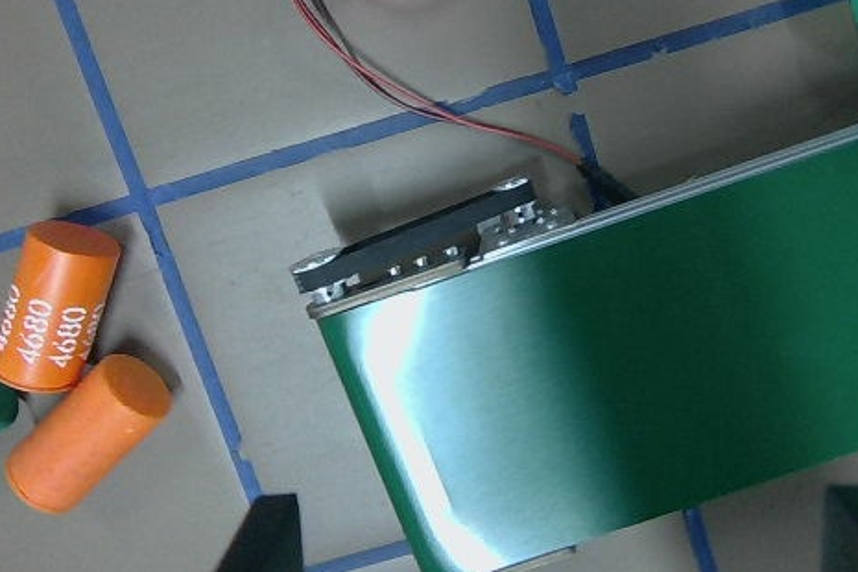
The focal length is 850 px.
Question: On which side of the gripper does the plain orange cylinder at pixel (120, 403) appear in the picture, right or left?
Answer: left

Question: Would a 50 cm forward shift leave the gripper's fingertips short of the plain orange cylinder at pixel (120, 403)? True or false?
Answer: false

